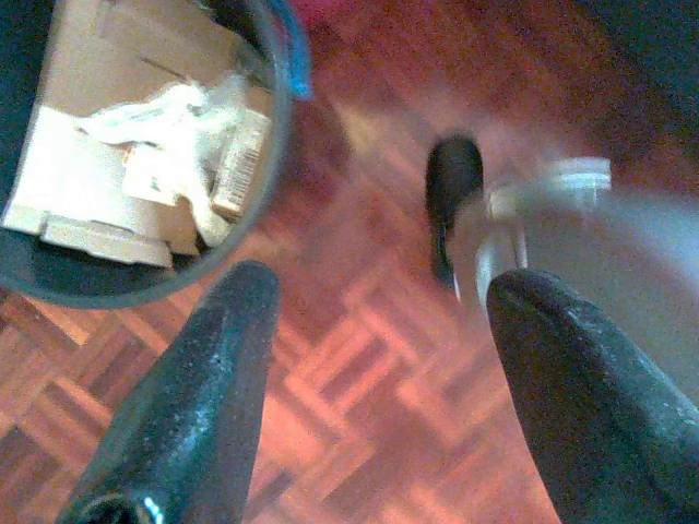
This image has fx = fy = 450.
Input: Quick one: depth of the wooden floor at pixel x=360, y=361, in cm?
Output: Approximately 63.2 centimeters.
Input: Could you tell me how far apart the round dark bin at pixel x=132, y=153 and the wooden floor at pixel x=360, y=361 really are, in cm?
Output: Approximately 39.4 centimeters.
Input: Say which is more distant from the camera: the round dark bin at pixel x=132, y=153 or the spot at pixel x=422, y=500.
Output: The spot at pixel x=422, y=500.
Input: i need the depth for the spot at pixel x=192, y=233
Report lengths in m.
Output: Approximately 0.442 meters.
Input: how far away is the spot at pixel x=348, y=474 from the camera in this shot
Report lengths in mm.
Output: Approximately 665 millimeters.
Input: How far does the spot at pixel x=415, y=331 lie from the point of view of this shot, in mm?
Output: Approximately 618 millimeters.
